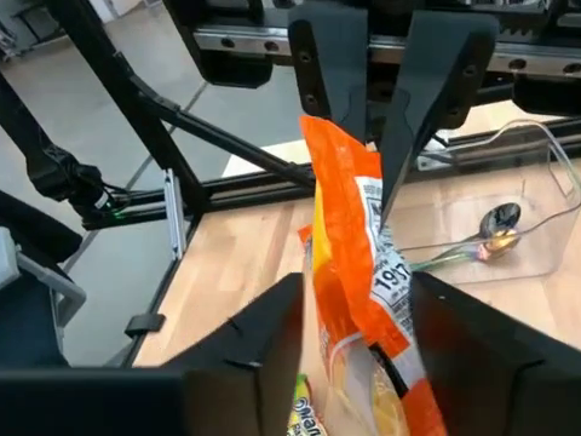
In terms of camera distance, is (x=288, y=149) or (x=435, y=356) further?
(x=288, y=149)

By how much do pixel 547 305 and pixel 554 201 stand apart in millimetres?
158

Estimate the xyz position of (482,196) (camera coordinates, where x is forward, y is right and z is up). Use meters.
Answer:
(0.529, 0.268, 0.030)

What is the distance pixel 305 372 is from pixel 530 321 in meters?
0.245

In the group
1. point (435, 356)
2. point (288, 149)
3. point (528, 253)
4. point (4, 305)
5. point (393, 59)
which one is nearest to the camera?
point (435, 356)

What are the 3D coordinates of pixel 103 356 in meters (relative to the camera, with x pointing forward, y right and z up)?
(1.700, -0.784, -0.585)

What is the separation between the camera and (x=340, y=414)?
1.283 feet

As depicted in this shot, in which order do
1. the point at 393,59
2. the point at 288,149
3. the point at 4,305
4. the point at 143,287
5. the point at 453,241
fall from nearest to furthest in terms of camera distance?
the point at 393,59 < the point at 453,241 < the point at 288,149 < the point at 4,305 < the point at 143,287

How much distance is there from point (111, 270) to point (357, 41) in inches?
88.52

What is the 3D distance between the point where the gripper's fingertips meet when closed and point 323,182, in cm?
3.1

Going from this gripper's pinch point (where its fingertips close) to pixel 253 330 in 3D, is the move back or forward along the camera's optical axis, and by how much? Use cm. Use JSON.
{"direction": "back", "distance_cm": 3.7}

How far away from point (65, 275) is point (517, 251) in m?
1.368

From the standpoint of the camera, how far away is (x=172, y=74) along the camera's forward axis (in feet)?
12.727

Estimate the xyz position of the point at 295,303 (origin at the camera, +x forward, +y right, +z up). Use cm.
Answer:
(8.6, 0.1, -1.9)

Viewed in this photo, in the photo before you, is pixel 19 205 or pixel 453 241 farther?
pixel 19 205

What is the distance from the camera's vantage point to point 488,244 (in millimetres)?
450

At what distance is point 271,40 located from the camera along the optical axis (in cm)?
17.0

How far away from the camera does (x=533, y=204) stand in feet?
1.598

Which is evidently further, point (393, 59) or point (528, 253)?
point (528, 253)

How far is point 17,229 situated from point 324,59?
1.372 m

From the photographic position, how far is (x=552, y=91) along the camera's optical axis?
164mm

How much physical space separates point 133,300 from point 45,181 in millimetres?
1288

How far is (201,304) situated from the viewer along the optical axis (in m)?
0.573

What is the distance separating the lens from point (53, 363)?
42.85 inches

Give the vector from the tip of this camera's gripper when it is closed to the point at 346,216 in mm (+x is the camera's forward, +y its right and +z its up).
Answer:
(3, -2, 20)

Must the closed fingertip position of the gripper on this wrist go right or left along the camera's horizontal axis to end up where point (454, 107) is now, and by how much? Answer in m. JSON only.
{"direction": "right", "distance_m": 0.049}

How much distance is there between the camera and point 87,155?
10.374 feet
